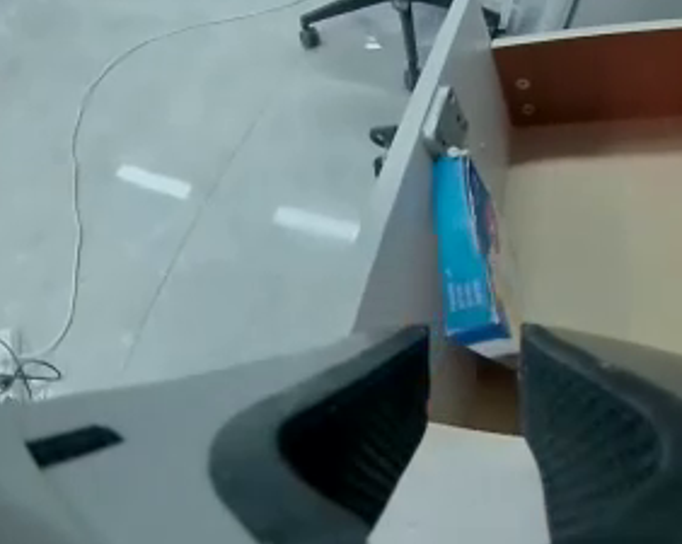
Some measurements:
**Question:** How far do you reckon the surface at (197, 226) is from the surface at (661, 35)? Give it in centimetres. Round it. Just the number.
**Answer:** 89

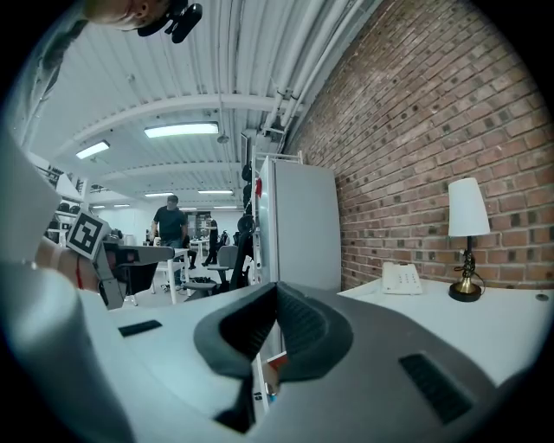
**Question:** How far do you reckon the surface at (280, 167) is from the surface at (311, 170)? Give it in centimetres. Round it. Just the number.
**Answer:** 23

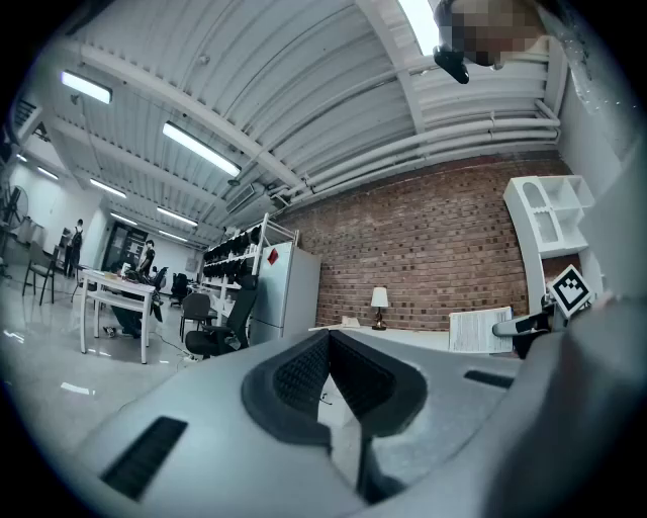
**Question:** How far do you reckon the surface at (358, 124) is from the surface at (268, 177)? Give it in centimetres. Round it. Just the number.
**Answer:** 168

